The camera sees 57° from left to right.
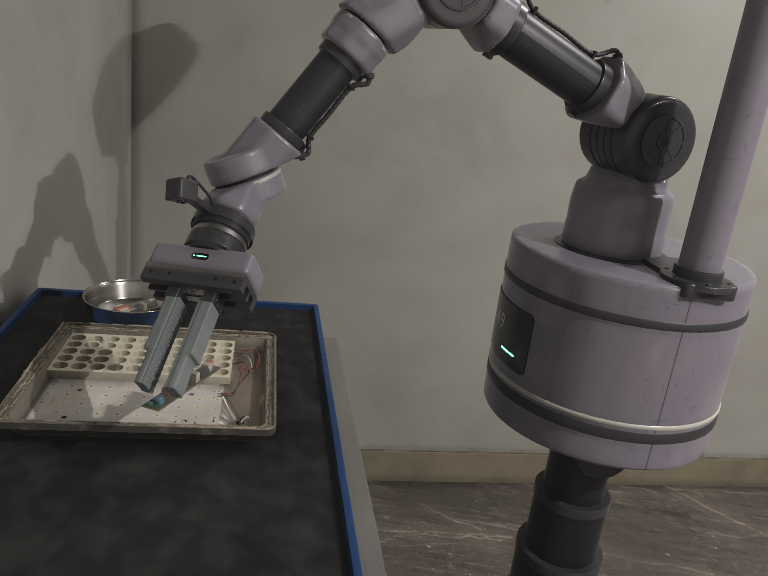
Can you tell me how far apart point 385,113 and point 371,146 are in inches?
4.04

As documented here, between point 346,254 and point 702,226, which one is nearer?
point 702,226

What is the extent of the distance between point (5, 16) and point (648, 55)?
5.740 feet

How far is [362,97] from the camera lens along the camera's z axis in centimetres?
201.3

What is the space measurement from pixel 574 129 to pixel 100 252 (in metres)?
1.395

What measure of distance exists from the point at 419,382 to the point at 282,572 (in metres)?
1.746

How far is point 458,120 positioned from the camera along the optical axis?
2.075m

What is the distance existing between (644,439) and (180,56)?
5.142 ft

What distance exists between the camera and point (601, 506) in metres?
1.107

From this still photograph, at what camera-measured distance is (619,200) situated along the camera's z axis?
92.7cm

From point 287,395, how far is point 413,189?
1.299 meters

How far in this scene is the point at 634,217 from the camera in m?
0.928

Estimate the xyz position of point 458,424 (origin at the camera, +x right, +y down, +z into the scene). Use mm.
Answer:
(257, 470, 2420)

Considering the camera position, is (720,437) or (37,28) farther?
(720,437)

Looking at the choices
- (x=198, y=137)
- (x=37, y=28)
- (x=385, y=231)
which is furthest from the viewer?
(x=385, y=231)

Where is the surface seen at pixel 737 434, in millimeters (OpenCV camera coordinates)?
(1314, 545, 2611)

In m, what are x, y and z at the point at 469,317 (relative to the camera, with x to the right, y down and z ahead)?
(0.279, 0.096, 2.292)

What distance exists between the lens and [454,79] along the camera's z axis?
203.5 cm

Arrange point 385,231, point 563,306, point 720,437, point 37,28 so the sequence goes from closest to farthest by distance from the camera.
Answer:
1. point 563,306
2. point 37,28
3. point 385,231
4. point 720,437

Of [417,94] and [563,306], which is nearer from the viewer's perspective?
[563,306]

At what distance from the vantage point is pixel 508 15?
80.4 centimetres

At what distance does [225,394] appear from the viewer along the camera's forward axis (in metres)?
0.870

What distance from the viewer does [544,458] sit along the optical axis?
250.5 centimetres
